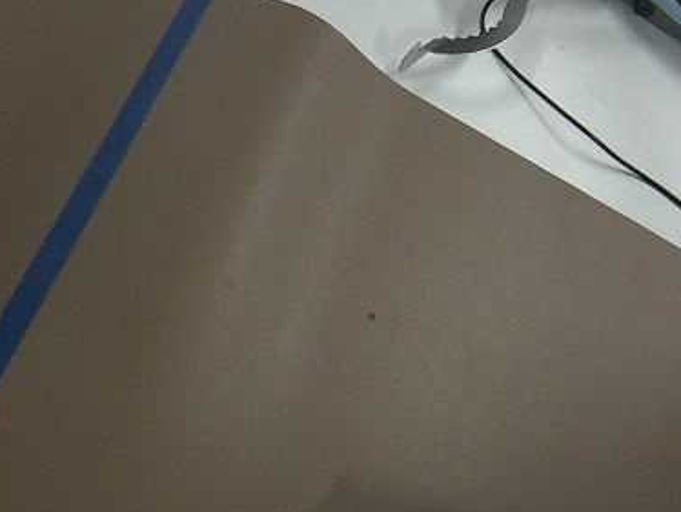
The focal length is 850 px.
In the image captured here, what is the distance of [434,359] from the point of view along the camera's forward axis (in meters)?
0.347

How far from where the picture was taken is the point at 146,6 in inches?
13.98

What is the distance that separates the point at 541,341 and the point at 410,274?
0.068 metres

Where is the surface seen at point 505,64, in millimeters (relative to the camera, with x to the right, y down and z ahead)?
(114, -132, 587)

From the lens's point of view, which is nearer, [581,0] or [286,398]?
[286,398]

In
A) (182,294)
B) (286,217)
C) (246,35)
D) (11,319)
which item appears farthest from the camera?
(246,35)

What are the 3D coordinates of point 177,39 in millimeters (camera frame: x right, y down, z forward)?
(-68, -91, 355)

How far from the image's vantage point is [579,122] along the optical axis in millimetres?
596

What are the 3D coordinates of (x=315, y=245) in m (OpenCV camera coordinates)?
(-0.010, -0.004, 0.345)

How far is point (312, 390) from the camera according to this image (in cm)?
32.0

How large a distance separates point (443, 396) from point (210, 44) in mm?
176

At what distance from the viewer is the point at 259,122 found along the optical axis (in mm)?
355

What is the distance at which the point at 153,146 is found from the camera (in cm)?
33.1

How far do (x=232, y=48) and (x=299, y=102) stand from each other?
0.037 metres

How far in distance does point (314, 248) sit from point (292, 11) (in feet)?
0.375

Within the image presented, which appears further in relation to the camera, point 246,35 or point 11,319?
point 246,35

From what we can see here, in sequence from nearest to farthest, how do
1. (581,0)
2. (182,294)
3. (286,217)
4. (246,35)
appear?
1. (182,294)
2. (286,217)
3. (246,35)
4. (581,0)

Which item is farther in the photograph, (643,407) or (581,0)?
(581,0)

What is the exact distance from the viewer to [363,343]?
1.103 ft

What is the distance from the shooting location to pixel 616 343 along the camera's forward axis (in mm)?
391

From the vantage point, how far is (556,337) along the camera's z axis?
378 mm

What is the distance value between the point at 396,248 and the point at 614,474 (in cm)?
13.5

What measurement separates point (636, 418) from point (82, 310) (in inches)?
9.60
